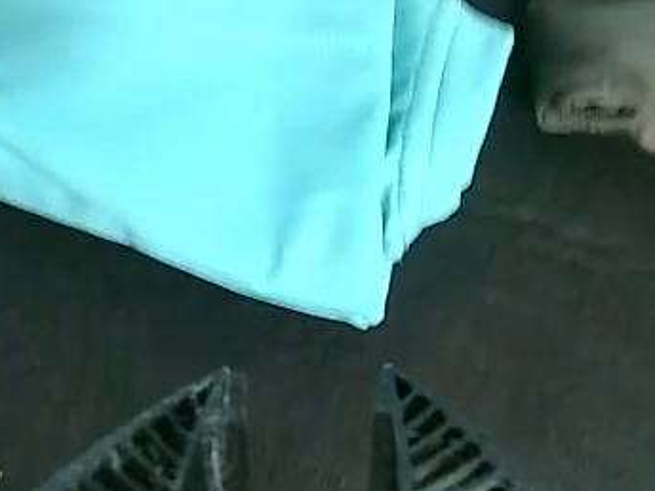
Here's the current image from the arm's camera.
### the depth at the surface at x=360, y=216? Tell me briefly.
I'd say 246 millimetres.

### At what distance from the camera does the surface at x=337, y=33 appear? Tell me briefly.
The depth is 254 millimetres.

### need distance the surface at x=351, y=406 to the surface at x=221, y=58
Tell me briefly.
About 116 millimetres, straight-line.

### what is distance between the surface at x=84, y=149 and the surface at x=360, y=216
Tell me briefly.
Estimated: 80 millimetres.

### the camera and the surface at x=648, y=432 less than 510 millimetres apart? (Y/N)
Y

### Which is the more distant of the surface at x=351, y=406 and the surface at x=84, y=149? Tell me briefly.
The surface at x=351, y=406 lies farther out.

